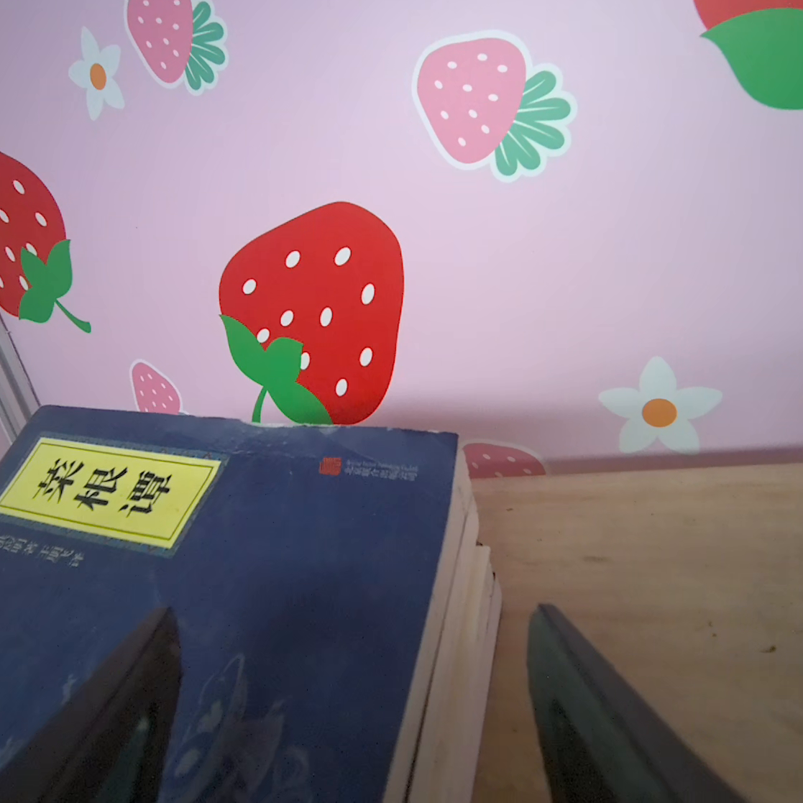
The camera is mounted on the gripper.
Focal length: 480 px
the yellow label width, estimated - 32 millimeters.
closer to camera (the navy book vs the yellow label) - The navy book.
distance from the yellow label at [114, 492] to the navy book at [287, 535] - 72 millimeters.
